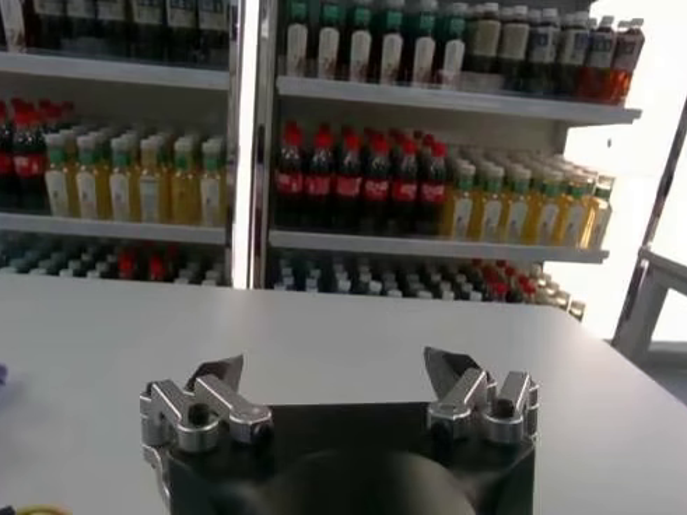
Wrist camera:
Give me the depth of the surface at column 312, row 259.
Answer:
140.9 centimetres.
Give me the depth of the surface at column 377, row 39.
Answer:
108.7 centimetres.
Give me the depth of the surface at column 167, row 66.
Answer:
101.3 centimetres.
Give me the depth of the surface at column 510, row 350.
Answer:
53.1 centimetres.
